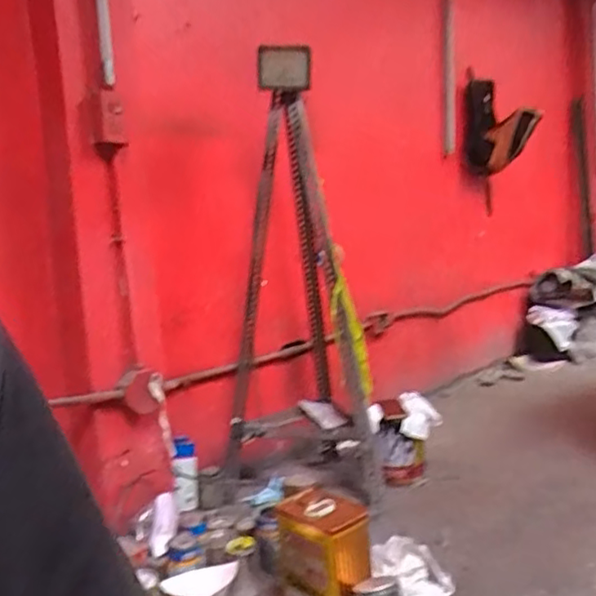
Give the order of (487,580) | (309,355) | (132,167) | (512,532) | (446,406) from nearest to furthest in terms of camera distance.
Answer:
(487,580) < (512,532) < (132,167) < (309,355) < (446,406)

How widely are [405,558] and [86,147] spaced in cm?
112.8

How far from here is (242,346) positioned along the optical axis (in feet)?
5.911

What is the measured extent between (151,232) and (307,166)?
493 mm

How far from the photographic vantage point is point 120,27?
4.940 ft

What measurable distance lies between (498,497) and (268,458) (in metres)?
0.743

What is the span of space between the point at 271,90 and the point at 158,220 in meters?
0.489

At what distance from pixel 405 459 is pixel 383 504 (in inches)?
8.92

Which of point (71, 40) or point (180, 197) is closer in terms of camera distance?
point (71, 40)

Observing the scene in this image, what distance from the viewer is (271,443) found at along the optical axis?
2035 millimetres

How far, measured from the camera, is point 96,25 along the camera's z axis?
1373 mm

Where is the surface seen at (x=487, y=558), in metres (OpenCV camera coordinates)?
(0.427, 0.589, 1.389)

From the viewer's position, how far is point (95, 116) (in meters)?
1.364

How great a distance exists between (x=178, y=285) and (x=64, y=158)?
1.773 ft

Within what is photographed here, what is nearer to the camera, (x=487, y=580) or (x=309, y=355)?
(x=487, y=580)

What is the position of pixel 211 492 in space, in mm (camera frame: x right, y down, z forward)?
(-233, 527, 1664)

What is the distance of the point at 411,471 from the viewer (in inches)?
69.26

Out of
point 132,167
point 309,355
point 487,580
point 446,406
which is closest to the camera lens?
point 487,580

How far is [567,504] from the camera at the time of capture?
1.586m

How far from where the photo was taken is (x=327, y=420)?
179.5cm

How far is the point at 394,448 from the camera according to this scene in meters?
1.756

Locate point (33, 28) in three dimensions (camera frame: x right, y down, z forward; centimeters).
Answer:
(-59.2, -60.5, 137.9)

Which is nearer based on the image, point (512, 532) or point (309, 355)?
point (512, 532)
